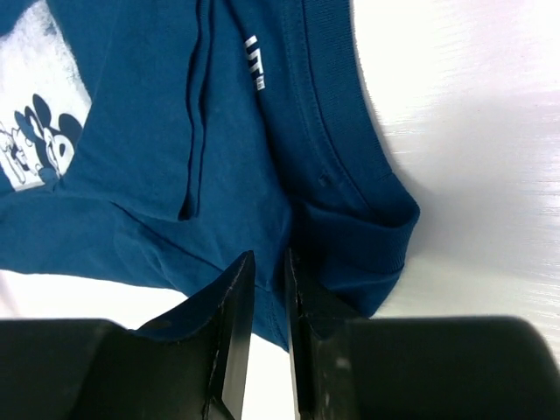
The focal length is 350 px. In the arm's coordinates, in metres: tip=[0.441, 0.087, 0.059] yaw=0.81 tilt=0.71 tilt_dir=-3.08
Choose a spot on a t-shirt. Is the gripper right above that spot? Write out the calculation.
T-shirt: pixel (179, 136)
Going straight down, the gripper lands at: (282, 246)
Offset right in the image ≈ -0.064 m
Offset up in the image ≈ 0.043 m
Image right, in the arm's axes = (cos(yaw), sin(yaw)) = (cos(0.81), sin(0.81)) = (0.689, 0.724)
Image up, in the arm's axes = (-sin(yaw), cos(yaw)) = (-0.724, 0.689)
Move = offset right × image right + offset up × image up = -0.064 × (0.689, 0.724) + 0.043 × (-0.724, 0.689) = (-0.075, -0.017) m
Target = tip + move = (0.441, 0.087) + (-0.075, -0.017) = (0.366, 0.070) m
Distance to move = √((-0.075)² + (-0.017)²) = 0.077 m
Lined up (within 0.02 m)? 0.077 ≥ 0.02, so no
